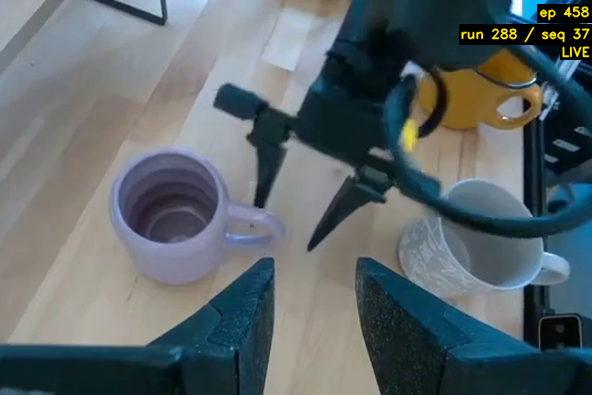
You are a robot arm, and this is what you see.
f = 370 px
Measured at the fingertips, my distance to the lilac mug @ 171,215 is 248 mm.
